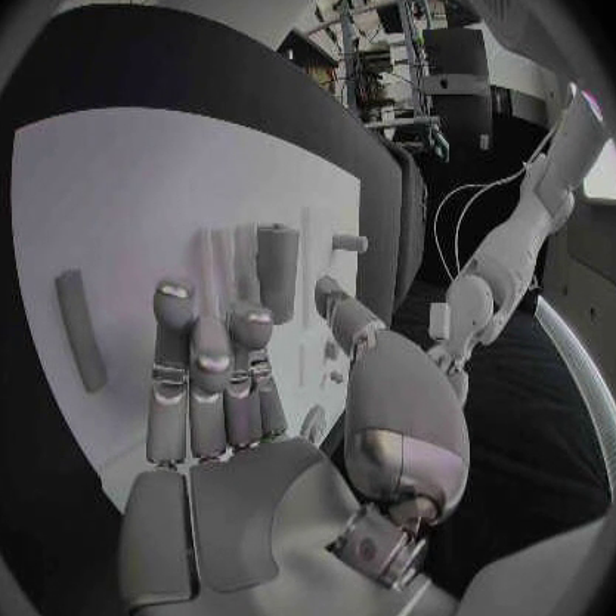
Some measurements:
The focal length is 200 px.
Measured in 3D, the distance from the short cylinder @ (278, 271) to point (114, 337) is 112mm.
The actual distance between point (241, 266) and point (142, 302) is close to 69mm.
From the viewpoint of this photo, the short cylinder @ (278, 271) is 139mm away.
The straight-line distance between point (461, 334) and point (367, 228) is 219mm.
Point (337, 198) appears at a camera distance of 241mm.
